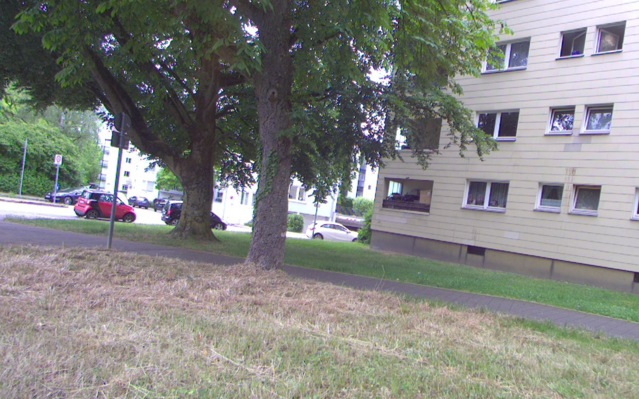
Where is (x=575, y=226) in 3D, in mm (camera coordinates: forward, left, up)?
(15346, -8655, -838)

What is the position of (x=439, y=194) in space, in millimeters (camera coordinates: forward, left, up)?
(19805, -5071, 211)

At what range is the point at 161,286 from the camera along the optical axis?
6.61 m

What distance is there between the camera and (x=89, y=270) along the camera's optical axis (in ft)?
24.4

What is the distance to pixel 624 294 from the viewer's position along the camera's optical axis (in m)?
12.7

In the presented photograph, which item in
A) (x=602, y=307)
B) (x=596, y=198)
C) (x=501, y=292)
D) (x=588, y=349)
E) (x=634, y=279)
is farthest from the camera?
(x=596, y=198)

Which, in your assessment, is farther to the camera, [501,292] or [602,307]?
[501,292]

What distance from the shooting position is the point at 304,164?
1845 cm

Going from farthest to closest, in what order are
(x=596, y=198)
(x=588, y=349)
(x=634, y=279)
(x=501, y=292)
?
(x=596, y=198)
(x=634, y=279)
(x=501, y=292)
(x=588, y=349)

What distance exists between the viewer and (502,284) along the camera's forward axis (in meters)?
12.8

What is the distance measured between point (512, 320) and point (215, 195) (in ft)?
38.8

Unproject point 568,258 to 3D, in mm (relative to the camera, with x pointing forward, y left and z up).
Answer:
(15381, -8443, -1905)

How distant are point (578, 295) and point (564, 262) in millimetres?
3611

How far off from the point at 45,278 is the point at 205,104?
10.7 meters

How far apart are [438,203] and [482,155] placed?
16.4 feet

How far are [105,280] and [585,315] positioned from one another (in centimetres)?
836

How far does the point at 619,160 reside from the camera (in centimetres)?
1455

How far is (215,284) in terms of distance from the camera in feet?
23.4

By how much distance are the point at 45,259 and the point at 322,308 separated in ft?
16.3

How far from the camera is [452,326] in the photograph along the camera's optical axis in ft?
18.9

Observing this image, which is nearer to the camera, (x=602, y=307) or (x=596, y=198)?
(x=602, y=307)

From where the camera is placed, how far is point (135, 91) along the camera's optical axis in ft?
54.0

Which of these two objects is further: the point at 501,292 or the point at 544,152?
the point at 544,152
